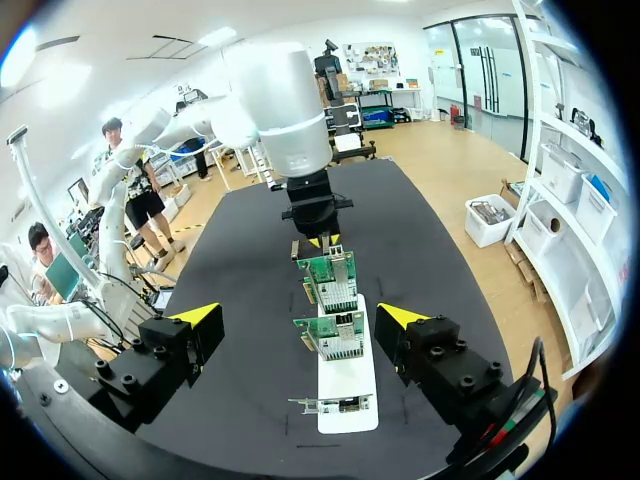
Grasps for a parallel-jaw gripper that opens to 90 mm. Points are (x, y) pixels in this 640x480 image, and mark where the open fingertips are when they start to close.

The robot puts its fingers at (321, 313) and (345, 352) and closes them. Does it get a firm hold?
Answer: Yes

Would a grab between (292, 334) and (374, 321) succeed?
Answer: Yes

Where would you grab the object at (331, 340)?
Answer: [[295, 339], [372, 324]]

